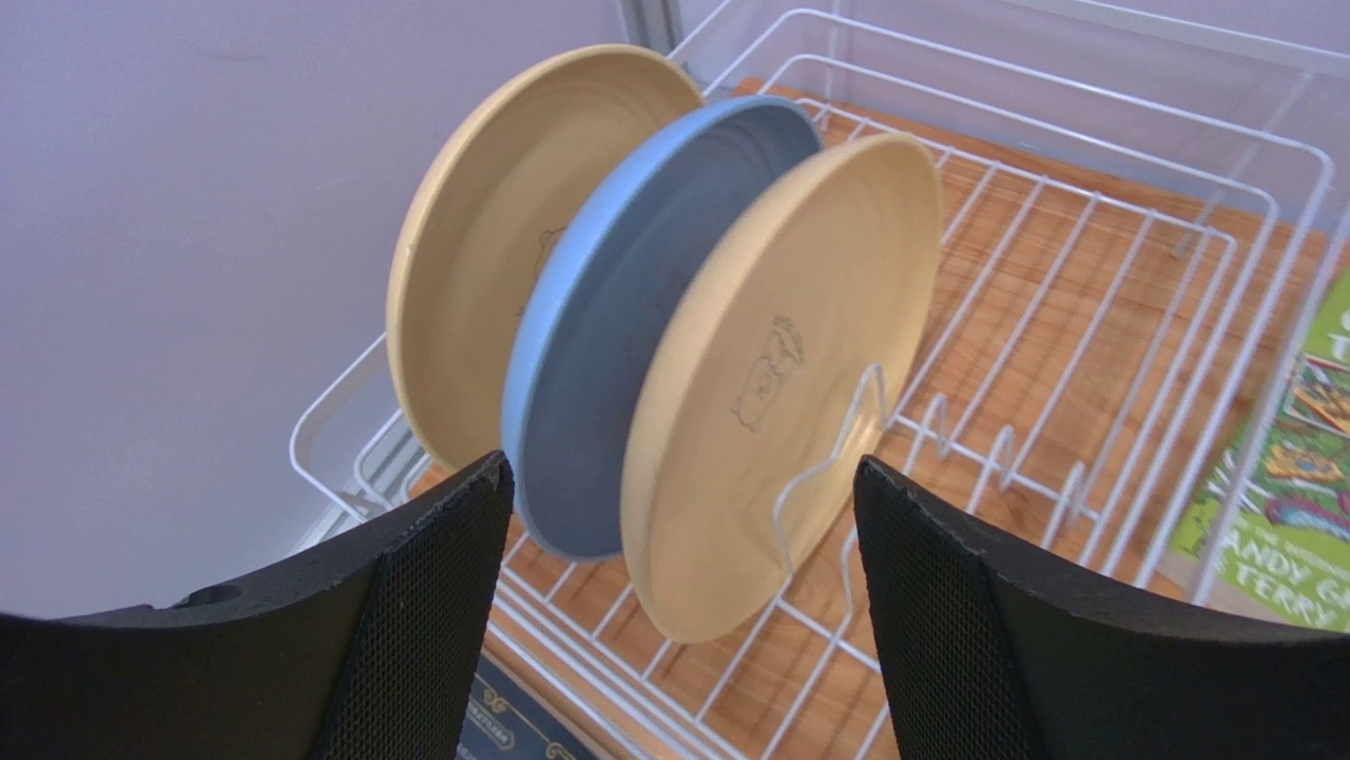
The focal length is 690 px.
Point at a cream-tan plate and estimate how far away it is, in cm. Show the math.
Location: (804, 304)
Edge pixels: (637, 593), (917, 142)
Size in pixels = sqrt((917 - 637)^2 + (593 - 142)^2) = 531 px
True size ≈ 17.4 cm
Distance = focal length * true size / size in pixels = 690 * 17.4 / 531 = 22.6 cm
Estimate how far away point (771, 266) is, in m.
0.219
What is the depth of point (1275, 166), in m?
0.381
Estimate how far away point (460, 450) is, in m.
0.255
